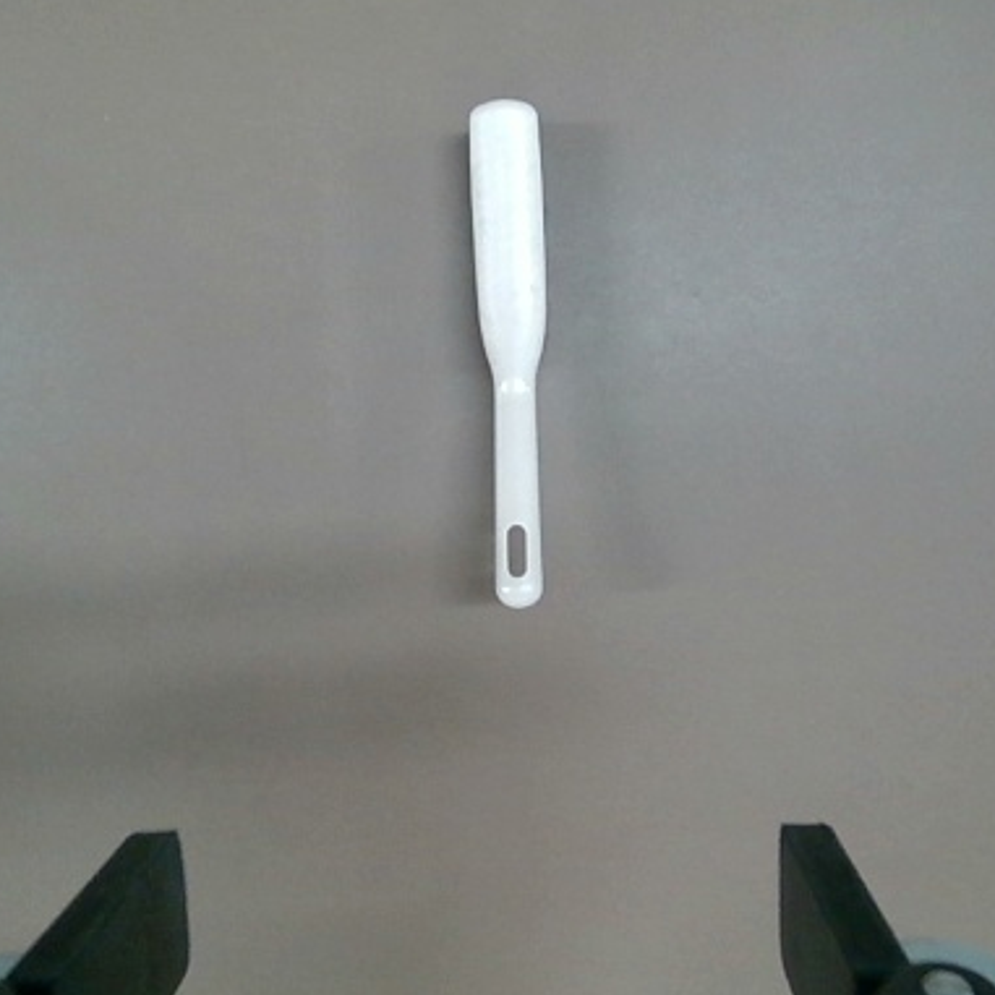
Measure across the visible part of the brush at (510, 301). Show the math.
Physical span ≈ 27.3 cm
Opposite edges: (504, 100), (520, 606)
Apparent span = √((520 - 504)² + (606 - 100)²) = 506 px
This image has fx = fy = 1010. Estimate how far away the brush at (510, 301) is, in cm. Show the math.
Distance = focal length · physical span / apparent span = 1010 · 27.3 / 506 = 54.5 cm
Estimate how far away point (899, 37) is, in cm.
59.1
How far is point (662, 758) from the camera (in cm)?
62.9
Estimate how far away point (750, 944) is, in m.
0.639
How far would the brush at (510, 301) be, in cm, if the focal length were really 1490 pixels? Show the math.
Distance = focal length · physical span / apparent span = 1490 · 27.3 / 506 = 80.4 cm
